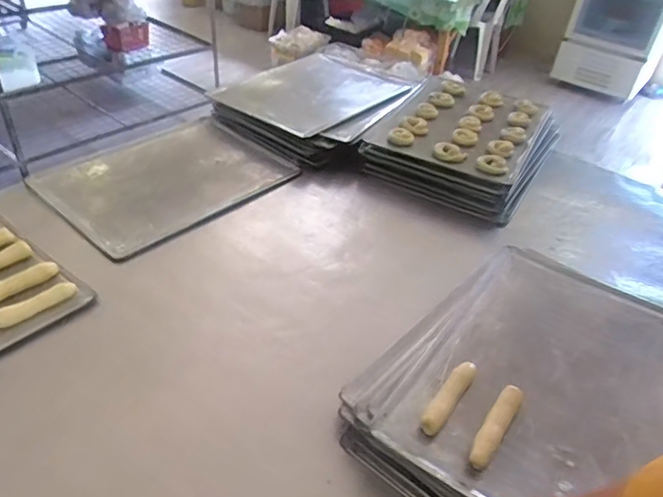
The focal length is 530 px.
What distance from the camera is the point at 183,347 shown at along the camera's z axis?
30.08 inches

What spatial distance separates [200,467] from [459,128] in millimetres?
942

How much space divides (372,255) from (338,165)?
0.947 feet

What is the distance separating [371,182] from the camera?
3.776ft

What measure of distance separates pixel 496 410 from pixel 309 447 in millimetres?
235

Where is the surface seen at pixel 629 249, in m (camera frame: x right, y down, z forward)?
(0.609, 0.002, 1.086)

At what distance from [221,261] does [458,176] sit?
528 mm

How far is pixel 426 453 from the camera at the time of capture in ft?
1.950

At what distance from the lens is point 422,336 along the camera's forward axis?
0.771 m

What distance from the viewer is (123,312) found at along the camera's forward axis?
819 millimetres

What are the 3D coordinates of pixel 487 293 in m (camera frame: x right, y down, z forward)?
(0.239, 0.068, 0.813)

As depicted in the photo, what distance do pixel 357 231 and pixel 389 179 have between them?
18.5 centimetres

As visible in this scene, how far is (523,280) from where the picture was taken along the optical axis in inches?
33.22

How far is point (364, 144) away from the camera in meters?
1.191

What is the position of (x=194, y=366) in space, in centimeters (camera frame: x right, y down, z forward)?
(-19.3, 16.6, 74.4)

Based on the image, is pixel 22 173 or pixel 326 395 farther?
pixel 22 173

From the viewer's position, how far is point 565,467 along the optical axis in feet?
1.970

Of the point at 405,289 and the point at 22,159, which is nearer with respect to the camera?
the point at 405,289

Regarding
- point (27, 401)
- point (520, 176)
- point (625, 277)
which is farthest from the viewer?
point (520, 176)

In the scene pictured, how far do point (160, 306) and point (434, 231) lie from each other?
53.9 centimetres

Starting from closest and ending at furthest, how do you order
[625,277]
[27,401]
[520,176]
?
[27,401] → [625,277] → [520,176]

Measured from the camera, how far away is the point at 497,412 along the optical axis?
2.043 feet

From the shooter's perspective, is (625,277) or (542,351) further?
(625,277)
